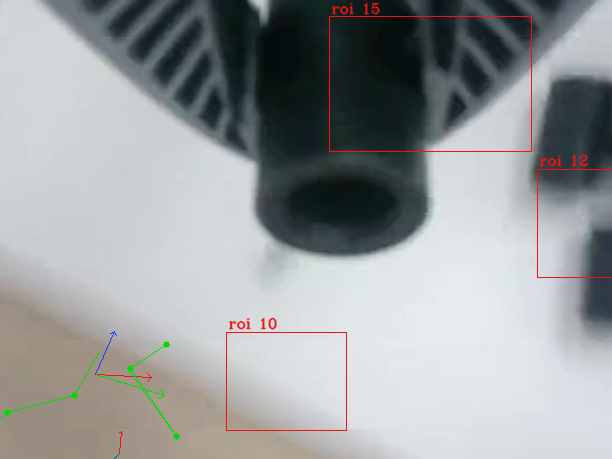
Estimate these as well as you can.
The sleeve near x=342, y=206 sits 4.6in from the camera.
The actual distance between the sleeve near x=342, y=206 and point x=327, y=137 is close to 1.0in.
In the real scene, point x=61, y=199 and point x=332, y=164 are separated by 10.4in, point to point.
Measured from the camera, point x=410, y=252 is 13.3in away.
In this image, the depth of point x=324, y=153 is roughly 3.8in.
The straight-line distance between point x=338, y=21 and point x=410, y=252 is 9.8in.
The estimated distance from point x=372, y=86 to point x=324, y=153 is 0.7in.
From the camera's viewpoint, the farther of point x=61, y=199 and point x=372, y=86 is point x=61, y=199.
